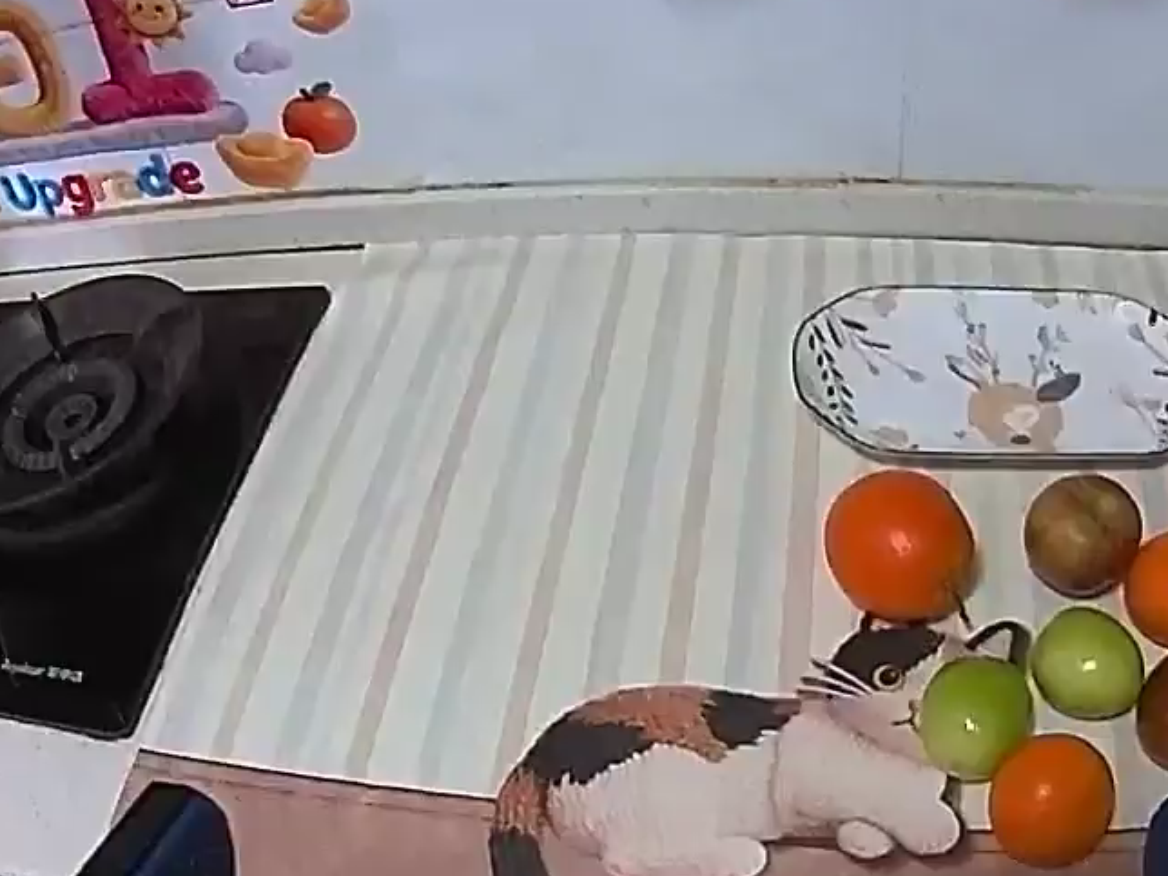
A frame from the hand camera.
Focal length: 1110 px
Which object is smaller, the oval deer-pattern plate at (x=913, y=374) or the big orange at (x=904, y=546), in terms of real physical size?
the big orange
The spot occupied by the big orange at (x=904, y=546) is where the oval deer-pattern plate at (x=913, y=374) needs to end up; what move in the camera's left/right, up/down and forward/back directions gets it there? In mm, please.
left: 37mm / down: 100mm / back: 153mm
